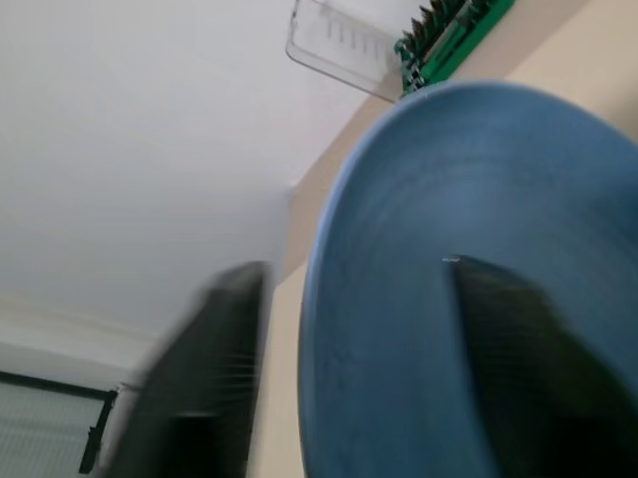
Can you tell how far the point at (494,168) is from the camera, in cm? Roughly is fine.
About 16 centimetres.
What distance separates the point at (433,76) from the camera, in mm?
I'd estimate 504 millimetres.
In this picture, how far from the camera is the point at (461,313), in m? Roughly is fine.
Depth: 0.09 metres.
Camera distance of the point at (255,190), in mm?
Roughly 872 millimetres.
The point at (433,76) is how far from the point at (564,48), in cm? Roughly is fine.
The distance is about 19 centimetres.
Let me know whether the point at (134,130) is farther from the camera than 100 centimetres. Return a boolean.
false
